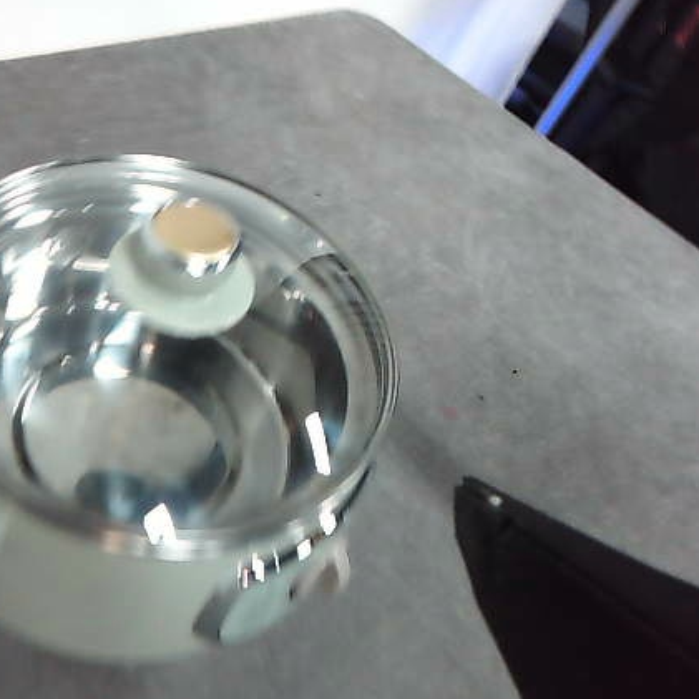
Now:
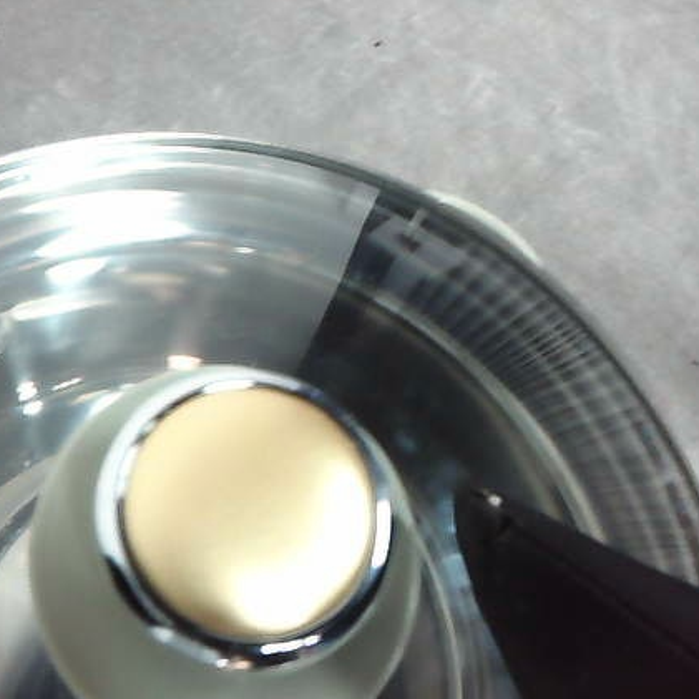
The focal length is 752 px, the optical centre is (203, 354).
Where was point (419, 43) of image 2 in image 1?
[343, 198]
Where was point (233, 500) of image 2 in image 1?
[187, 230]
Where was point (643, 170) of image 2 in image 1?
[472, 292]
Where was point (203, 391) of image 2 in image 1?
[182, 204]
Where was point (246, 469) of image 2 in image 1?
[194, 224]
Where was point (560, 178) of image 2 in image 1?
[417, 285]
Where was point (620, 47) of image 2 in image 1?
[473, 225]
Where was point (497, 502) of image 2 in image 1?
on the gripper
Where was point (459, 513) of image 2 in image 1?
on the gripper
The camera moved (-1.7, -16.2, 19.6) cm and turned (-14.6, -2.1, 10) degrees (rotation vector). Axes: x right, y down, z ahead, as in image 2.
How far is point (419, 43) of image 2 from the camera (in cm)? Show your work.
Match in image 1: (343, 198)
Lens distortion: small
Without the rotation = (343, 198) rotated by (14.6, 2.1, -10) degrees = (336, -47)
Shift in y = -47 - 43 = -90 px
Pixels from centre = -47 - 354 = -401 px
Depth = (focal length · move down - pixels from centre · move ahead) / shift = (752 · (-16.2) - (-401) · 19.6) / (-90) = (-12182.4 - (-7859.6)) / (-90) = -4322.8 / (-90) = 48.0 cm
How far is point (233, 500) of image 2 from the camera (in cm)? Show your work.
Match in image 1: (187, 230)
Lens distortion: small
Without the rotation = (187, 230) rotated by (14.6, 2.1, -10) degrees = (174, 24)
Shift in y = 24 - 500 = -476 px
Pixels from centre = 24 - 354 = -330 px
Depth = (focal length · move down - pixels from centre · move ahead) / shift = (752 · (-16.2) - (-330) · 19.6) / (-476) = (-12182.4 - (-6468)) / (-476) = -5714.4 / (-476) = 12.0 cm
